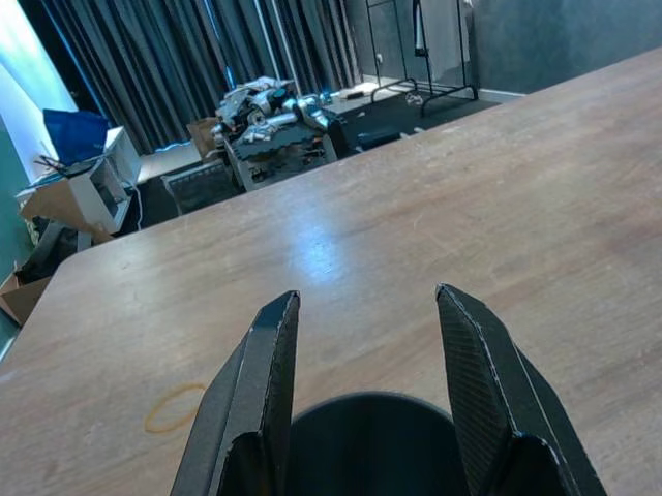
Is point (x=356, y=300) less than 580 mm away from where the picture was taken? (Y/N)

Y

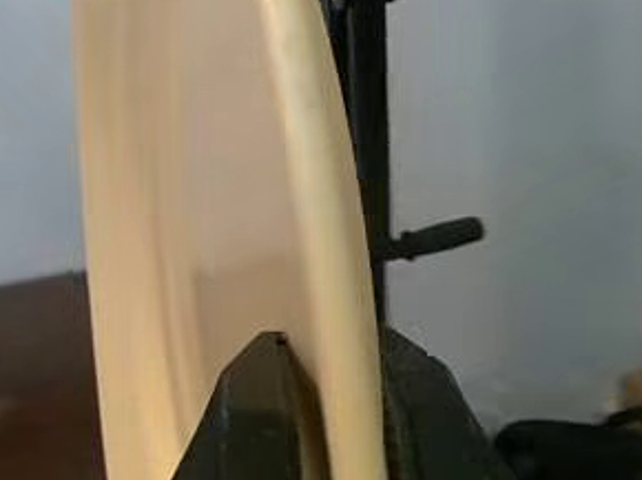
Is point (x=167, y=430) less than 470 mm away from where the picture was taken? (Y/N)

Y

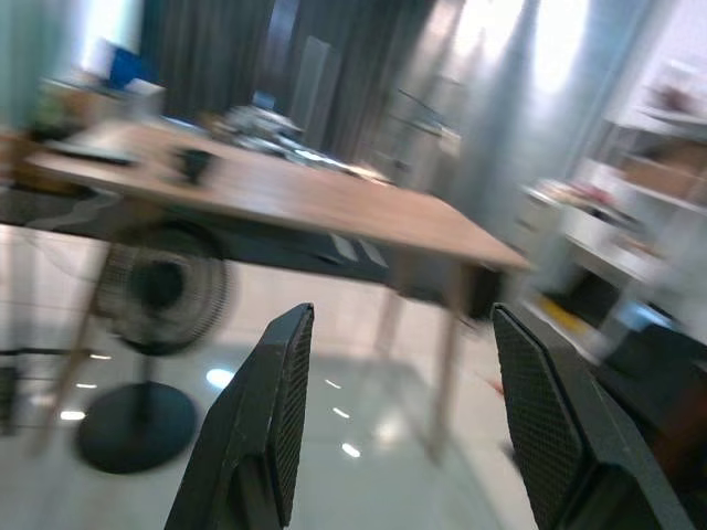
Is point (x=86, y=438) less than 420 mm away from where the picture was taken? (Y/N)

N

